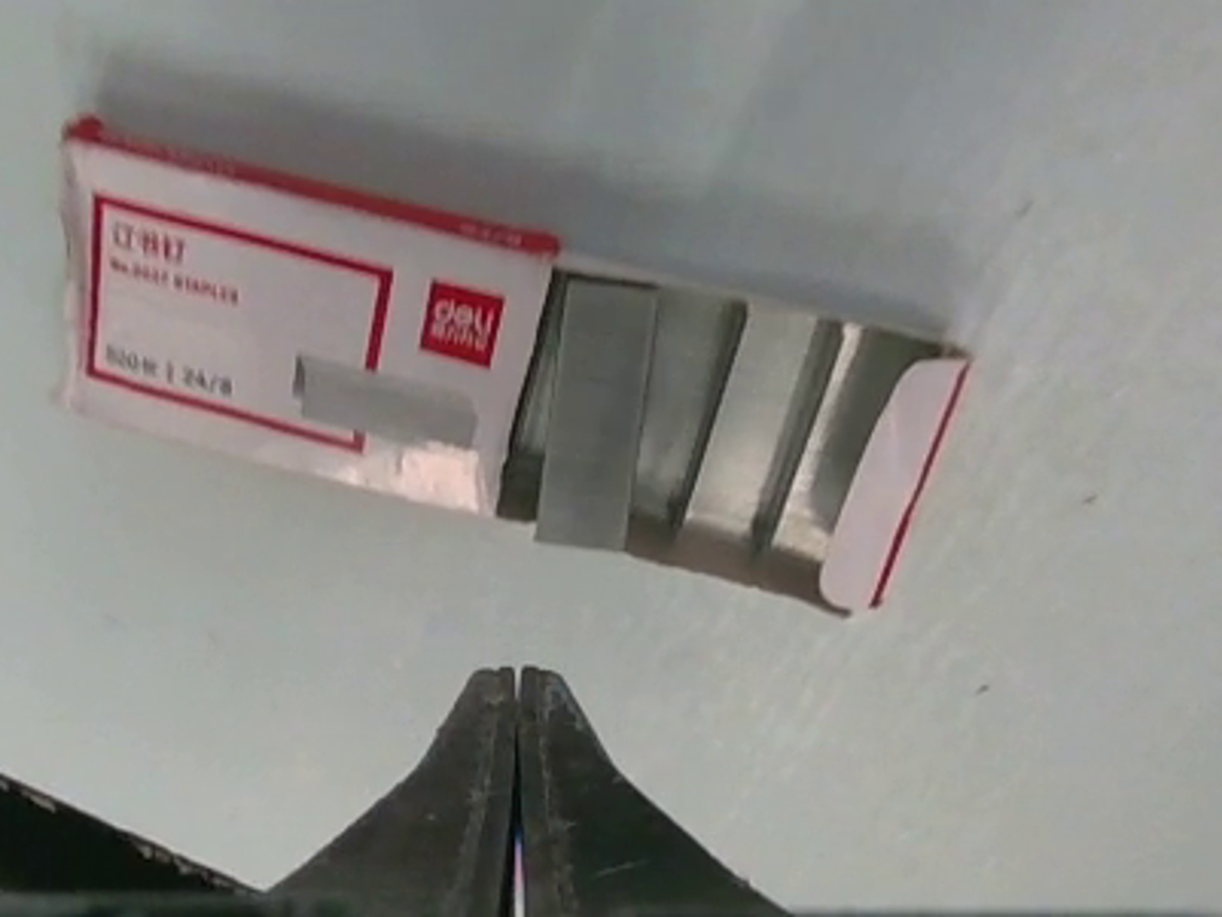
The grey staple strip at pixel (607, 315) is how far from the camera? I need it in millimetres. 156 mm
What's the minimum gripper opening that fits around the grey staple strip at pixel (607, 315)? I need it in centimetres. 1.2 cm
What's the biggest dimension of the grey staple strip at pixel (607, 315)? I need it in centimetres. 3.7 cm
